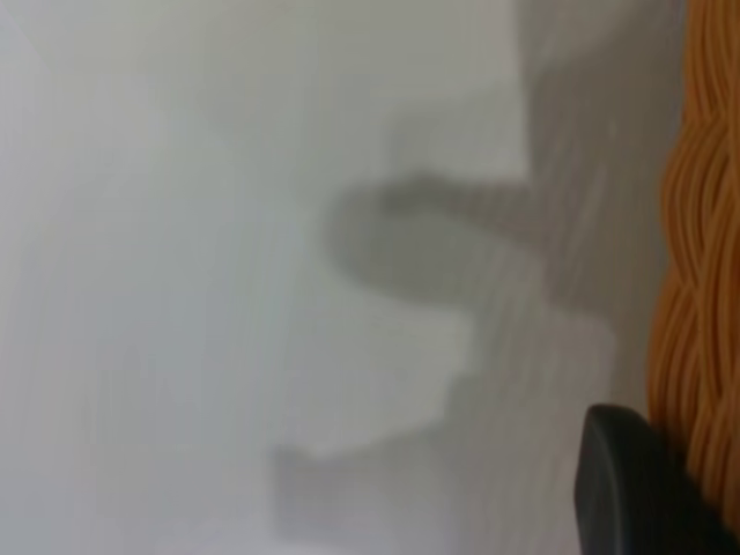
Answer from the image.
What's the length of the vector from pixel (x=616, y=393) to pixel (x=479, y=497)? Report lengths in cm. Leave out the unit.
4.5
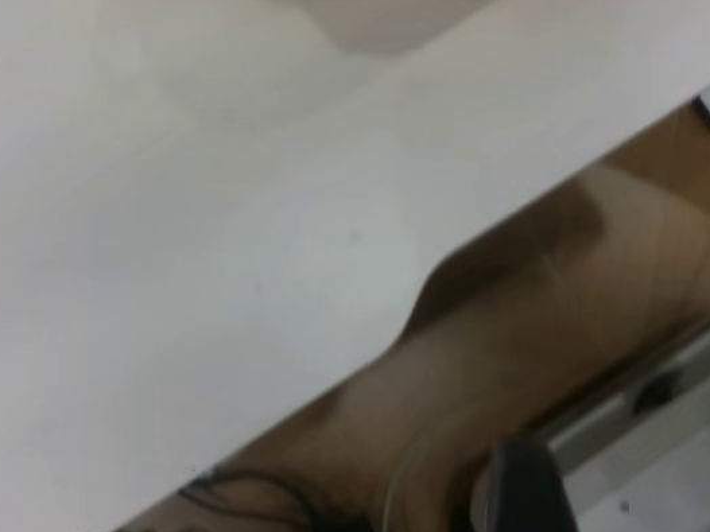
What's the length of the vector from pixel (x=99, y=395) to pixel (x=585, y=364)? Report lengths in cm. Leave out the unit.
97.9
